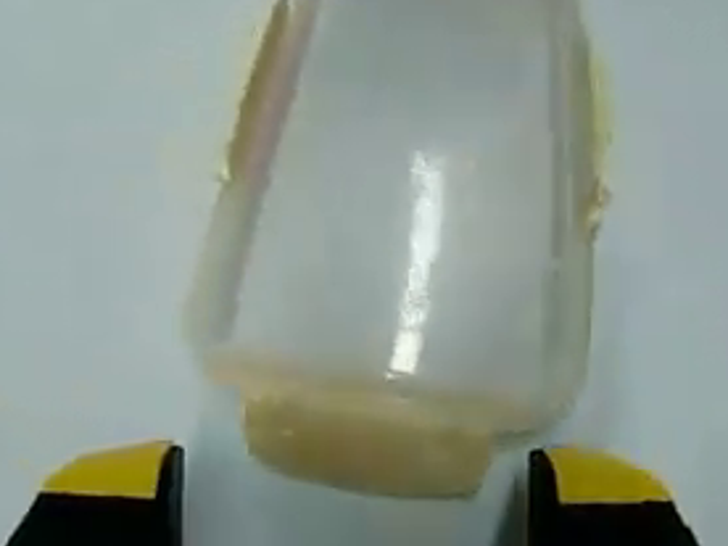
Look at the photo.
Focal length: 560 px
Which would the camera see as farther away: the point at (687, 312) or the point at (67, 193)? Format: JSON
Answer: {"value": "point at (67, 193)"}
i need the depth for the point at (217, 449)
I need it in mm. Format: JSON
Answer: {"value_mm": 148}
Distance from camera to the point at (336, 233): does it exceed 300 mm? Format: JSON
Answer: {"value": false}
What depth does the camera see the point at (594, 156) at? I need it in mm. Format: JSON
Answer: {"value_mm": 168}
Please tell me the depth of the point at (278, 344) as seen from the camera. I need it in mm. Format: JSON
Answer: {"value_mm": 156}
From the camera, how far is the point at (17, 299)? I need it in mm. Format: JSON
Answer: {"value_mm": 166}
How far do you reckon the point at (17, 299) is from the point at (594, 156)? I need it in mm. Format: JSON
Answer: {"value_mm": 200}
